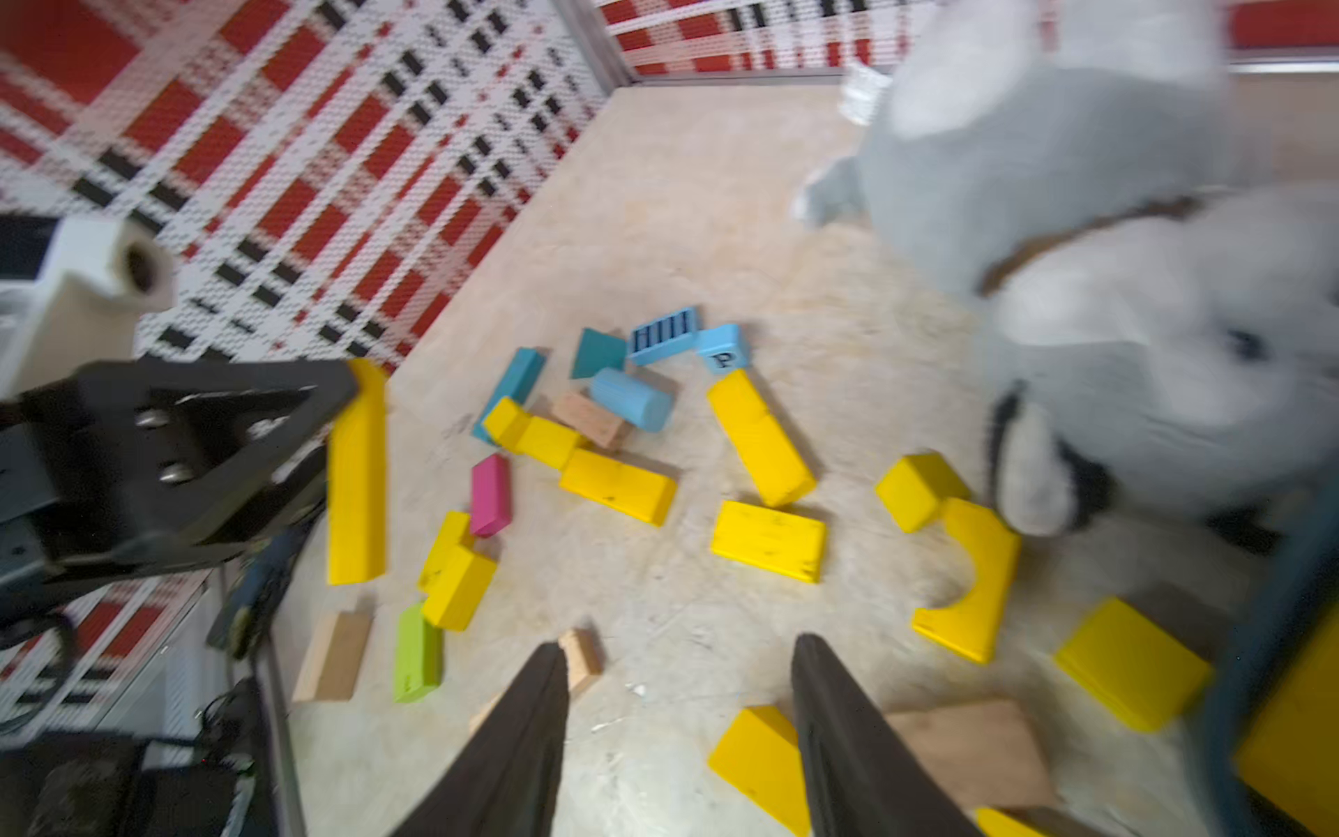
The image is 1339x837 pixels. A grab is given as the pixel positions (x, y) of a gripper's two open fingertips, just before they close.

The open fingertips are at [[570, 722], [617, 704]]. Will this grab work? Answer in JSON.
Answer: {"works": false, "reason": "misses"}

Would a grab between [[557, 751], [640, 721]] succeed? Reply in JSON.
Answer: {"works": false, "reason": "misses"}

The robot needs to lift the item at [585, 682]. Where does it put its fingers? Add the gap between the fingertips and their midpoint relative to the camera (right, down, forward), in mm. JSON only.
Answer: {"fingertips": [[568, 665], [612, 650]], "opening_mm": 34, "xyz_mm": [-52, 142, 290]}

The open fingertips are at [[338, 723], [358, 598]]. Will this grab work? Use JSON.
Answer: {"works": true}

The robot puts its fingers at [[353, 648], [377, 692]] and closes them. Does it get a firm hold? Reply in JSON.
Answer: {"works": false, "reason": "finger_hits_object"}

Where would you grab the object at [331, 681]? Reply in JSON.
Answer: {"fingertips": [[328, 717], [356, 605]]}

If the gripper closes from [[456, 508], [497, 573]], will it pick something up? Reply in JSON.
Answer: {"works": true}

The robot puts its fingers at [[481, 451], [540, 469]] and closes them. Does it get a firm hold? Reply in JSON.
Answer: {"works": false, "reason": "slips"}

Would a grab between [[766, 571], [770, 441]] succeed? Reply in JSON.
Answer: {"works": false, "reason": "too_narrow"}

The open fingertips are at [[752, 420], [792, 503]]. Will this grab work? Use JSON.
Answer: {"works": false, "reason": "too_narrow"}

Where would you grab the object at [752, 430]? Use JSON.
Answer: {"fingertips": [[728, 476], [829, 459]]}

